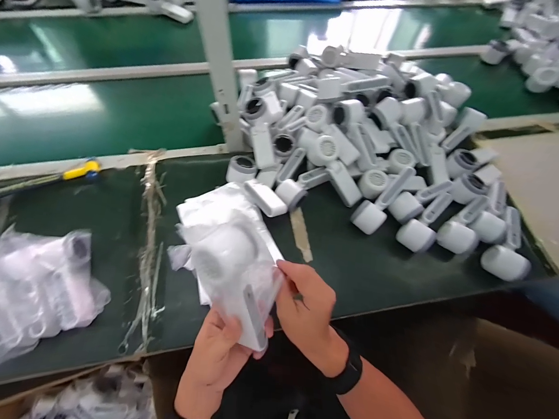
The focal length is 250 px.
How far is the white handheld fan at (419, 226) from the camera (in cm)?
53.3
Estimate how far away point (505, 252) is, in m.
0.49
